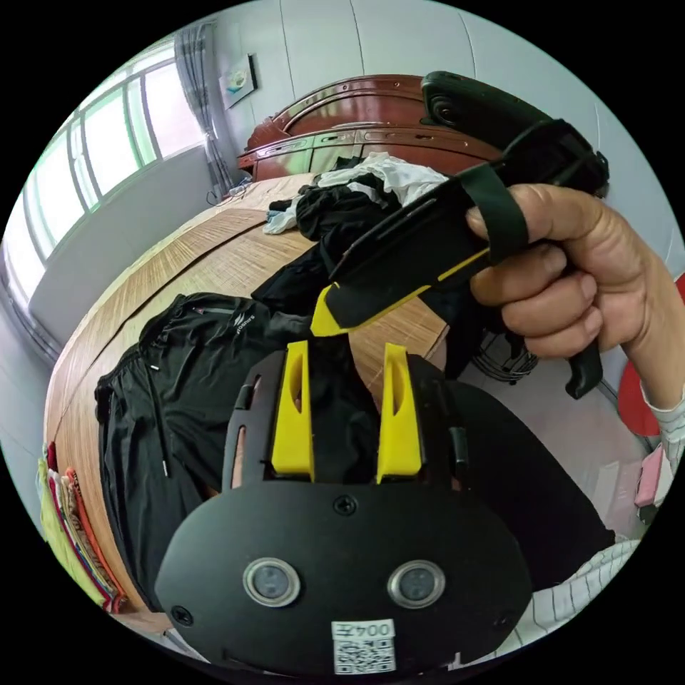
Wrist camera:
Question: Please report the distance between the lens and the point at <424, 311>. No need to be exact.
Answer: 546 millimeters

Question: Which is nearer in depth, the point at <358, 173> or the point at <260, 219>?
Answer: The point at <358, 173>

Question: camera distance: the point at <344, 456> less than the point at <261, 290>? Write 1 for yes and 0 for no.
Answer: 1

Question: What's the depth to the point at <175, 378>? No need to be exact.
Answer: 509 millimeters

Question: If I'm looking through this camera, how far away is the point at <327, 184>? No need to be exact.
Answer: 963 millimeters

Question: If you measured straight from the point at <260, 219> to the point at <327, 184> with a ruler, what would you get? No need to be exact.
Answer: 547 millimeters

Question: How far apart, point to point, are the point at <261, 290> and the point at <175, 378>? No need to be exact.
Answer: 411 millimeters

